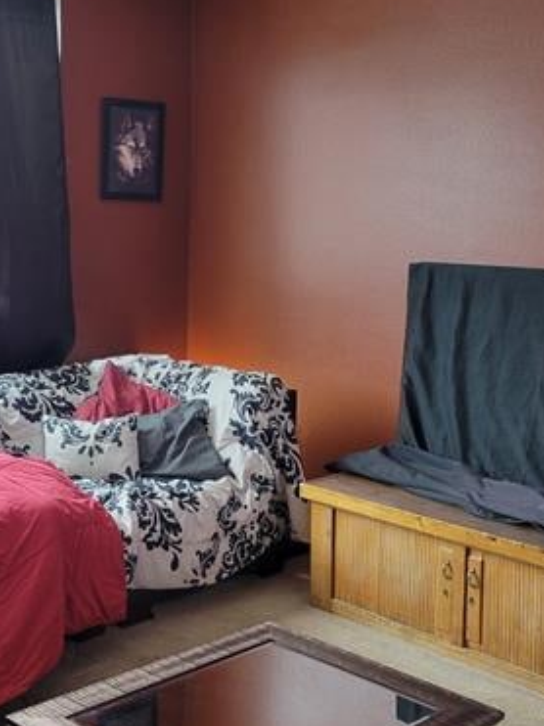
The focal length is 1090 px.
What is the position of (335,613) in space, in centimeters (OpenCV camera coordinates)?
(21, 84, 376)

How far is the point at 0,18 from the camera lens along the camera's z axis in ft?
13.5

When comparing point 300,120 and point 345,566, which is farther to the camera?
point 300,120

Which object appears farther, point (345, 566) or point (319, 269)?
point (319, 269)

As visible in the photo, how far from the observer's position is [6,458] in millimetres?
3337

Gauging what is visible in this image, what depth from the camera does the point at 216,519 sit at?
3732 mm

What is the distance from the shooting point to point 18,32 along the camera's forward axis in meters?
4.19

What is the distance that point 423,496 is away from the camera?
364 cm

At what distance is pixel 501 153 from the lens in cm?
394

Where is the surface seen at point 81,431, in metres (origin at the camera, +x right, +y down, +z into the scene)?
(-0.69, 0.25, 3.91)

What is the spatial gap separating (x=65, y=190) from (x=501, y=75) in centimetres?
177

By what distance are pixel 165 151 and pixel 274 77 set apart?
2.04 ft

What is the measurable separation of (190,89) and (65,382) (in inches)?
62.1

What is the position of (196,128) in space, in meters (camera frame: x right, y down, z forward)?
(-0.35, -1.08, 4.95)

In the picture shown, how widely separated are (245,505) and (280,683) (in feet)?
4.67

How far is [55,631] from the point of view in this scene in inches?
116

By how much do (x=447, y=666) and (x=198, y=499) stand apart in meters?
0.95

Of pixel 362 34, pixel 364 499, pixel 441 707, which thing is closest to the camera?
pixel 441 707

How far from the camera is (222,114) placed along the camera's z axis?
190 inches

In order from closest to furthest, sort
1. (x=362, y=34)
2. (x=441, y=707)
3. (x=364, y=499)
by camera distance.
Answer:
1. (x=441, y=707)
2. (x=364, y=499)
3. (x=362, y=34)

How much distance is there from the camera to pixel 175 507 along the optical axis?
3.63m

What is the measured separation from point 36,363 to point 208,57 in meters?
1.61

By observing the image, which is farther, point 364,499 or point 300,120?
point 300,120
